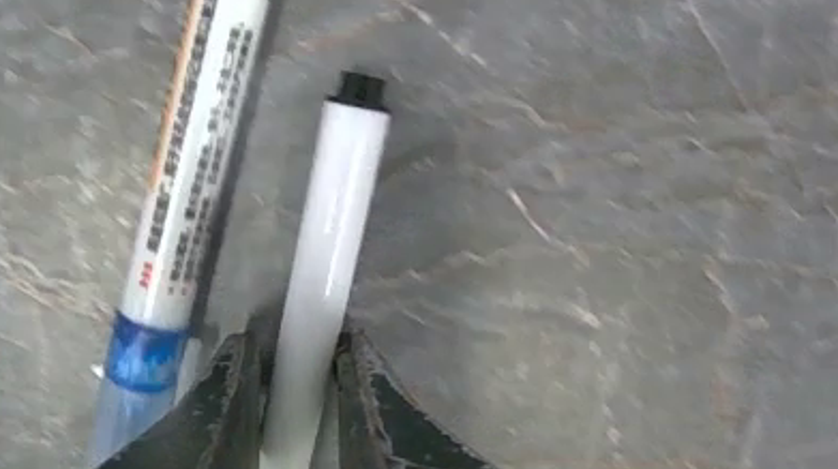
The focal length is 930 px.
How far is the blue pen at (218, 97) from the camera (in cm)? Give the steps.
Actual size ≈ 1.1 cm
Edge pixels: (173, 87), (244, 104)
Size in pixels = sqrt((244 - 173)^2 + (104 - 87)^2) = 73 px
Distance = focal length * actual size / size in pixels = 930 * 1.1 / 73 = 14.0 cm
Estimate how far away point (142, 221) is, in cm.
14.6
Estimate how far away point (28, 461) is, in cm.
16.1
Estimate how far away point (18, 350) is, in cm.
15.8
